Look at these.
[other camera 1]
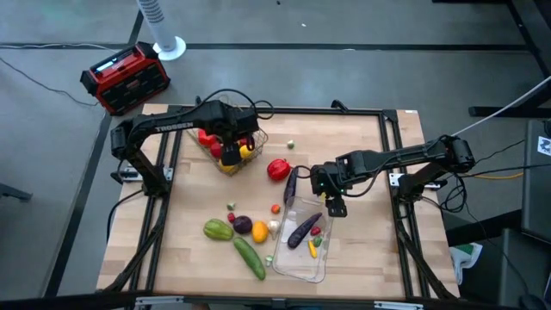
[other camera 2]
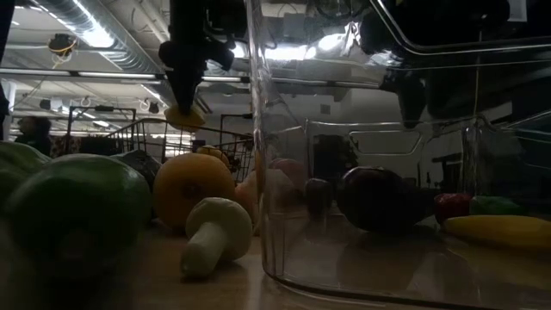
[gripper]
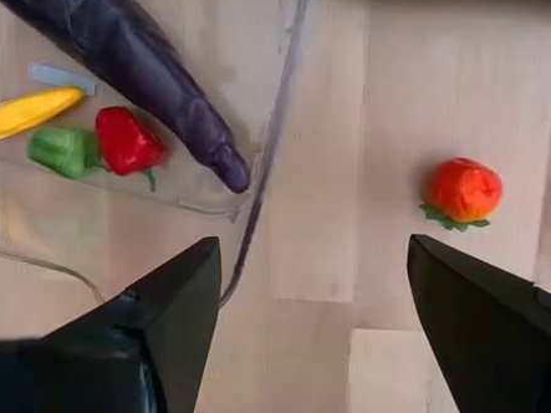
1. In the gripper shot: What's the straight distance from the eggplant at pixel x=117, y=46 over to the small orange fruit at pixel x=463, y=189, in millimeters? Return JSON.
{"result_mm": 171}
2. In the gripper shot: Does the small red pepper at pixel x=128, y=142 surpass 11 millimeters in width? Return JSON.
{"result": true}
